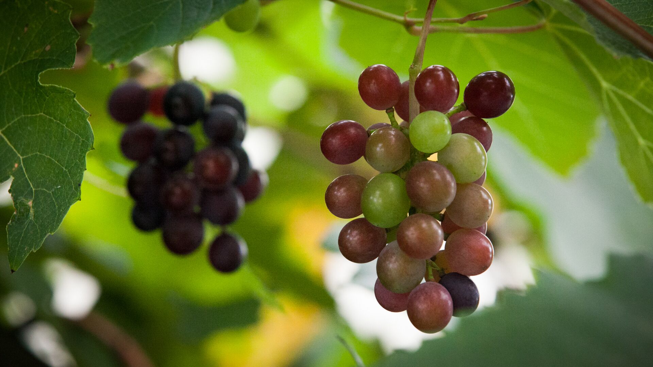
Q: Along the viewing direction, how far away is the cluster of red grapes near (420, 190)?
(a) 11.9 centimetres (b) 23.3 centimetres (c) 6.1 centimetres
A: b
Q: Find the real distance, not the image one, between the cluster of red grapes near (420, 190) and point (182, 6).
(a) 18.0 centimetres (b) 10.7 centimetres
A: b
Q: Camera-to-green grape near (385, 200) range?
(a) 23.9 centimetres (b) 33.7 centimetres
A: a
Q: please estimate depth for point (38, 95)
(a) 27.3 centimetres (b) 57.3 centimetres
A: a
Q: For my depth test, please say which of point (620, 114) and point (182, 6) is the farther object.
(a) point (620, 114) (b) point (182, 6)
A: a
Q: Point (29, 139): less than 10 centimetres from camera?
(a) Yes (b) No
A: b
